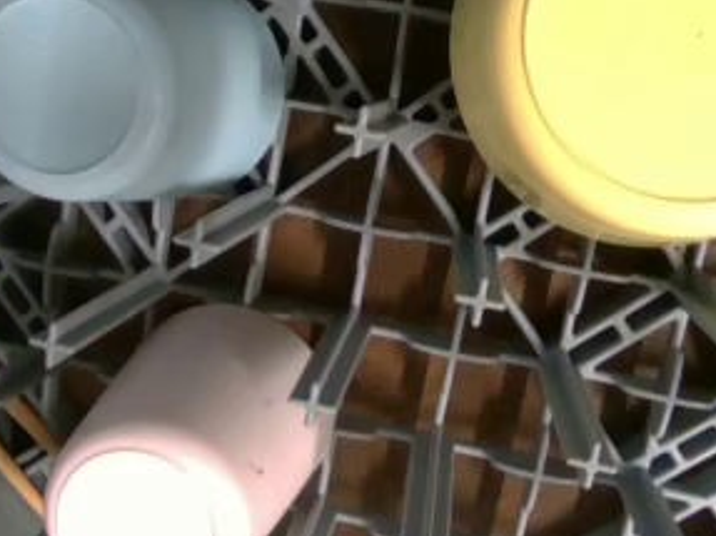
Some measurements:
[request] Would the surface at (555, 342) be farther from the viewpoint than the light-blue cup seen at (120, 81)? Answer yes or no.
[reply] Yes.
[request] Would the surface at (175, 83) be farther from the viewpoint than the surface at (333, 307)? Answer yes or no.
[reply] No.
